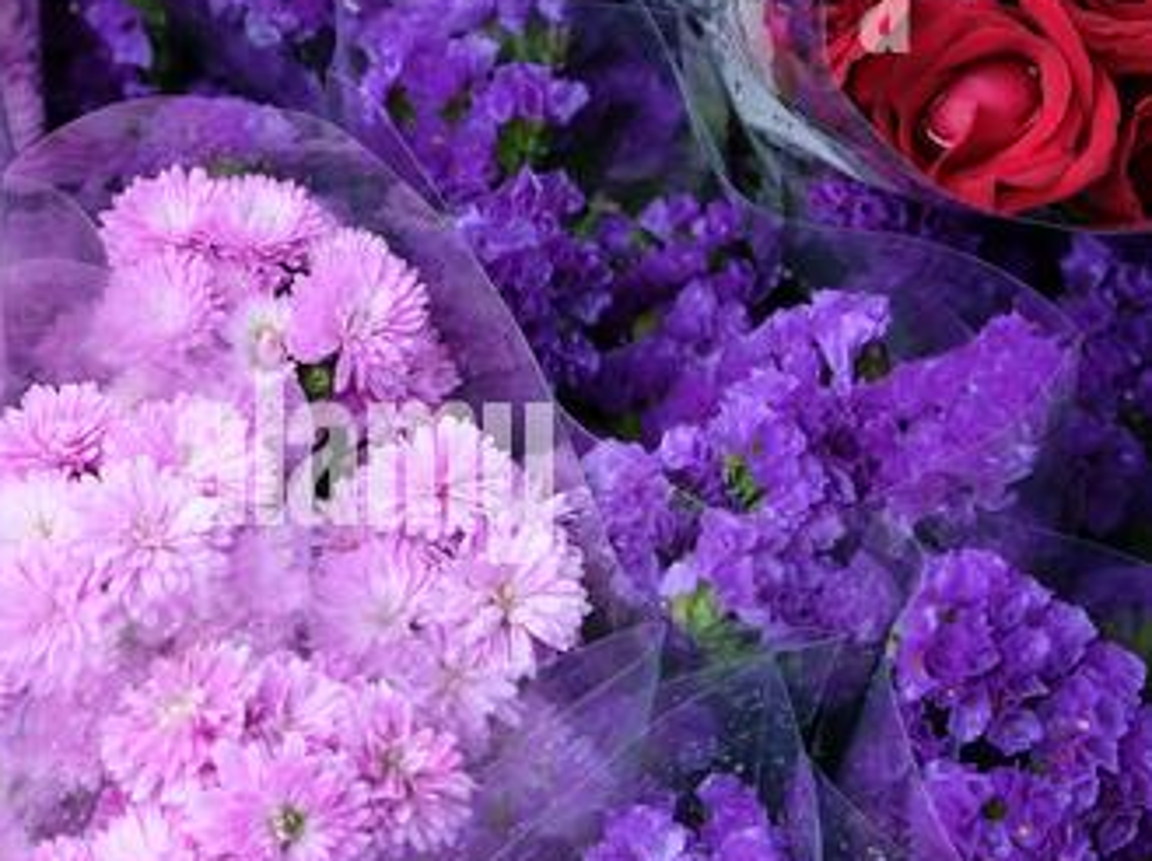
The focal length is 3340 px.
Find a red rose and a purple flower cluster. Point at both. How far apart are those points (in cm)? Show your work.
Red rose: at (996, 99), depth: about 108.0 cm
Purple flower cluster: at (817, 463), depth: about 100.4 cm
Difference in the image plane: about 13.7 cm
Depth difference = 108.0 - 100.4 = 7.6 cm
Straight-line distance = sqrt(difference in the image plane^2 + depth difference^2) = sqrt(13.7^2 + 7.6^2) = 15.7 cm
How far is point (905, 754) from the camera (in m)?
0.957
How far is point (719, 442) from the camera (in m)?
1.017
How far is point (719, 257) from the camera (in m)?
1.140
